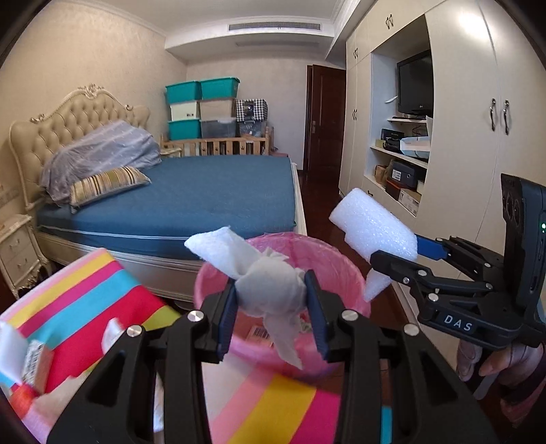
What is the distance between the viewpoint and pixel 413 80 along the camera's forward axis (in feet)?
3.603

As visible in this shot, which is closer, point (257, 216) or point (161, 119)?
point (257, 216)

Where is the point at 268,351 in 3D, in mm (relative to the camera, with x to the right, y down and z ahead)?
(-4, 117, 170)

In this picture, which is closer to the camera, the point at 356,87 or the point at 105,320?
the point at 105,320

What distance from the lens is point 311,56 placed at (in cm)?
288.6

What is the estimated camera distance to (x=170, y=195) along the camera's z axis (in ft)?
3.220

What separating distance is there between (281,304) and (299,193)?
128.9 centimetres

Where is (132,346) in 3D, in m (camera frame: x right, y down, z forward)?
(-0.049, 0.042, 0.052)

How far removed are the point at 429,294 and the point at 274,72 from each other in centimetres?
412.2

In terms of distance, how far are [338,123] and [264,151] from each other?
57.45 inches

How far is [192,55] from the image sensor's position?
276.2 centimetres

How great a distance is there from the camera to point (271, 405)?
0.143m

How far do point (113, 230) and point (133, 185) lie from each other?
408 millimetres

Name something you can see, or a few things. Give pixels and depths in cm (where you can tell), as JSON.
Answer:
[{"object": "foam block", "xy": [372, 229], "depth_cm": 16.4}, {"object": "bed", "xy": [190, 194], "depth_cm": 99.4}, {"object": "pink-lined trash bin", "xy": [341, 269], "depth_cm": 31.2}, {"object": "crumpled white tissue", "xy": [266, 287], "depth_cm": 10.2}, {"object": "striped cloth", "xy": [85, 297]}]

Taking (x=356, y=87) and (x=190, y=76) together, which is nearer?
(x=356, y=87)

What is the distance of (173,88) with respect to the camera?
2539 millimetres

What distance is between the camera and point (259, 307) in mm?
102

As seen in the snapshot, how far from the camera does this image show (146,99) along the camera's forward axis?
2231mm
